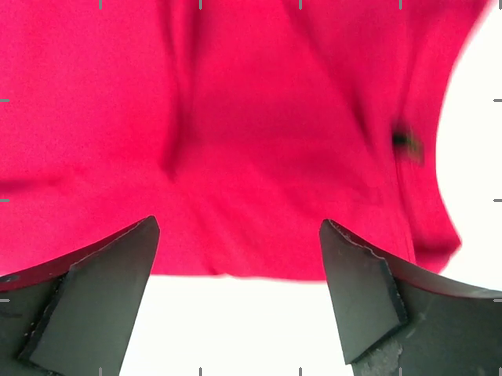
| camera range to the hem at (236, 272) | 24.8 cm. |
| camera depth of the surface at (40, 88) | 20.4 cm. |
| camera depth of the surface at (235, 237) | 23.1 cm. |
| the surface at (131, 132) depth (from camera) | 20.8 cm. |
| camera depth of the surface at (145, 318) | 29.6 cm. |
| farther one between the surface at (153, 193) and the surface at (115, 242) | The surface at (153, 193). |
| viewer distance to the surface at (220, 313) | 27.5 cm. |
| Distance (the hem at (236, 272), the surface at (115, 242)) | 15.2 cm. |
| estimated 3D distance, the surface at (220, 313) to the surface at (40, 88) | 22.3 cm. |
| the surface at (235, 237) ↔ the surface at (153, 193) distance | 6.9 cm. |
